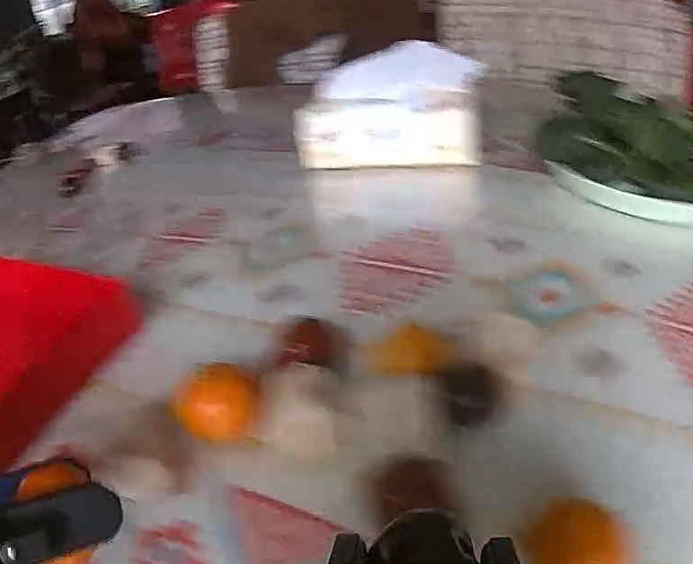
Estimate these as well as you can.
Operator: From where this photo was taken, how far away is pixel (268, 529)? (in centimetres)
Robot: About 19.9 cm from the camera.
Operator: Hey, which is nearer the camera, pixel (553, 353) or pixel (656, 513)?
Robot: Pixel (656, 513), it seems.
Operator: Estimate the distance from the camera to pixel (665, 146). (in centimetres)
Robot: About 32.1 cm.
Operator: Camera-to-pixel (197, 272) range? (in centimetres)
Robot: 37.5 cm or so.
Operator: Is pixel (16, 525) more remote from the camera than pixel (170, 201)? (Y/N)
Robot: N.
